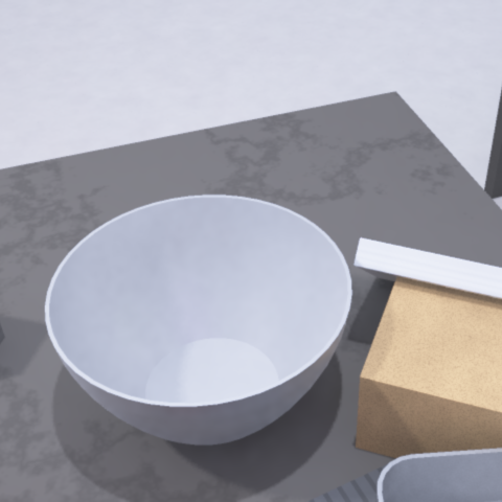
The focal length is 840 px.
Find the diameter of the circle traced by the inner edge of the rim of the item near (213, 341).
0.199 m

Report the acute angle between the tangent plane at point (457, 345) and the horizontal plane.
0°

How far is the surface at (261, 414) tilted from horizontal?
71°

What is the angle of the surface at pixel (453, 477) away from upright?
0°

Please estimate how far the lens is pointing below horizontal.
41°

